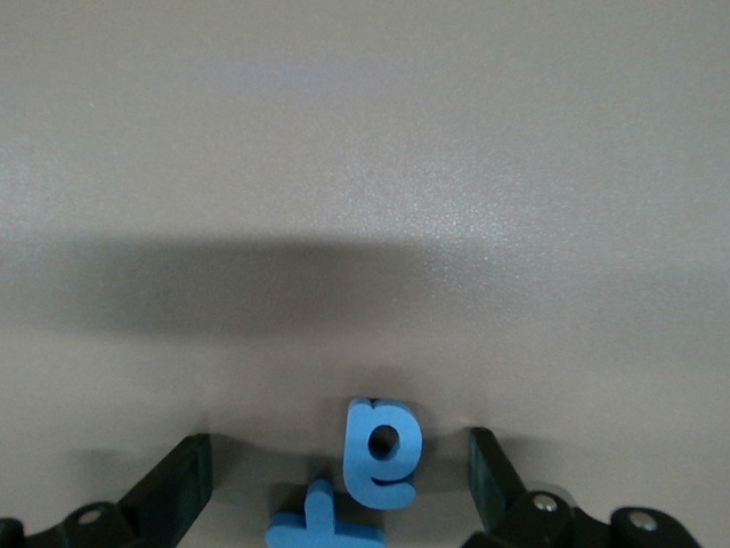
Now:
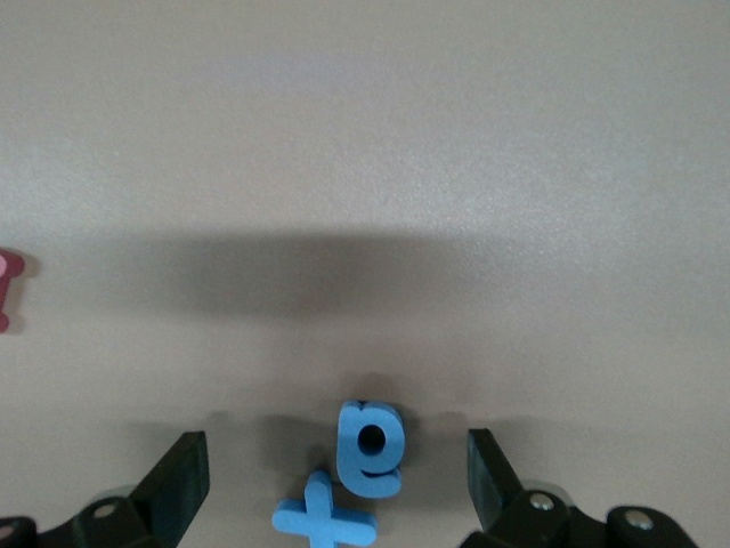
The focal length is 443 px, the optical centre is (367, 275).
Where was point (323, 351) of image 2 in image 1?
[329, 340]
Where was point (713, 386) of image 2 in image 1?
out of view
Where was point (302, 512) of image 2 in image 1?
[301, 527]
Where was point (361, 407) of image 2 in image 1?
[372, 404]
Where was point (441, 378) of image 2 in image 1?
[462, 372]
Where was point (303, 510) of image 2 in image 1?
[303, 526]
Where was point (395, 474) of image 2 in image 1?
[409, 482]
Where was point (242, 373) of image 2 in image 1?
[233, 366]
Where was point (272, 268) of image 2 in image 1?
[273, 245]
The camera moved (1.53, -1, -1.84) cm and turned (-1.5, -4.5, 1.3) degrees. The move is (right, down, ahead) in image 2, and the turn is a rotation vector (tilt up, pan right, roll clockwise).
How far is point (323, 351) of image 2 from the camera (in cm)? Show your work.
Match in image 1: (329, 340)
Lens distortion: small
With the camera's turn undone = (329, 340) rotated by (1.5, 4.5, -1.3) degrees = (365, 328)
Shift in x = 365 - 323 = 42 px
Pixels from centre = 365 - 367 = -2 px
Depth = (focal length * move right - pixels from centre * move ahead) / shift = (443 * 1.53 - (-2) * (-1.84)) / 42 = (677.79 - 3.68) / 42 = 674.11 / 42 = 16.1 cm
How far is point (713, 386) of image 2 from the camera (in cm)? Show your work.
Match in image 1: out of view, so can't triangulate
Depth by eye ≈ 15.1 cm
